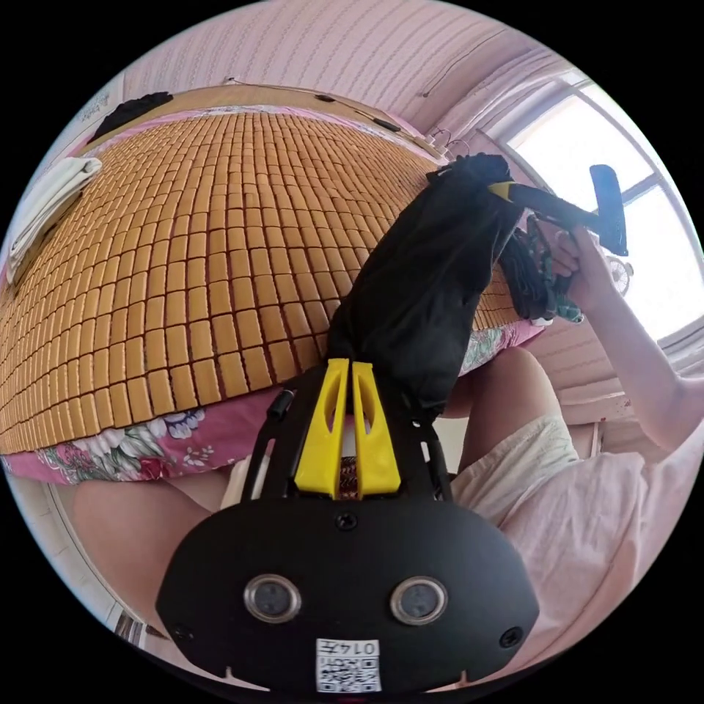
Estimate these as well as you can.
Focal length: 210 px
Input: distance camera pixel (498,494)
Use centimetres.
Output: 18.8 centimetres
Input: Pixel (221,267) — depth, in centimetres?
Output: 18.6 centimetres
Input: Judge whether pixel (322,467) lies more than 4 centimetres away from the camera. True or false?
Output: true
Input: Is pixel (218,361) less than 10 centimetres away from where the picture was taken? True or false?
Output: false
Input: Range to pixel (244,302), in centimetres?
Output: 19.0 centimetres
